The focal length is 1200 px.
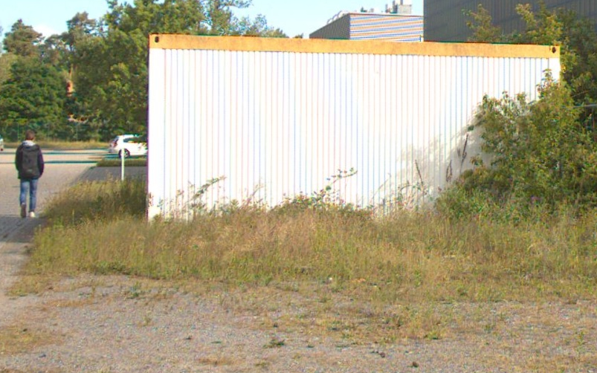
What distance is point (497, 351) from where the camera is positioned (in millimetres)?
8297

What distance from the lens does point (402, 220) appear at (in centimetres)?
1601

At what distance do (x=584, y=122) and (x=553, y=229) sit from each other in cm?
436

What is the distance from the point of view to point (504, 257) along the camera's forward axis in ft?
46.6

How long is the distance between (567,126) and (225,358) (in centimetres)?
1041

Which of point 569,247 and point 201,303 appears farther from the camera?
point 569,247

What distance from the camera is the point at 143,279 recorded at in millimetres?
12971

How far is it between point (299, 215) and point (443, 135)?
2.43m

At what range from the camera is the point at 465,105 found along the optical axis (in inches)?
698

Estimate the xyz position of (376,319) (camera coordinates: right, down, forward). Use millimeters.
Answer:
(650, 1059, 10049)

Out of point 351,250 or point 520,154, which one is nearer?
point 351,250

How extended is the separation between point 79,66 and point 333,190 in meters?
56.7

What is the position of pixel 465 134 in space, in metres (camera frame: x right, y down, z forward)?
(2.48, -0.74, 17.77)

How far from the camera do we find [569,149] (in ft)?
56.4

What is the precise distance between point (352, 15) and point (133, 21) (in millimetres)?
13228

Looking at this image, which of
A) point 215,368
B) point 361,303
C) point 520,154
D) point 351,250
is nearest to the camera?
point 215,368

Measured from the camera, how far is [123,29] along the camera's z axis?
7186 centimetres

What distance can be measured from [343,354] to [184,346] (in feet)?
4.02

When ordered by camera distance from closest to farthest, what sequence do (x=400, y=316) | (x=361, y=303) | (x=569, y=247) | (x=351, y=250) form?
(x=400, y=316) < (x=361, y=303) < (x=351, y=250) < (x=569, y=247)

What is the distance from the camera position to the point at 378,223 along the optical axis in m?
15.5

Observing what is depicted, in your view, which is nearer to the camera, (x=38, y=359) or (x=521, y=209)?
(x=38, y=359)

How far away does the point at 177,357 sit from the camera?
8.33 metres

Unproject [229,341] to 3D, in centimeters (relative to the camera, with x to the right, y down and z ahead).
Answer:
(-48, 106, 888)
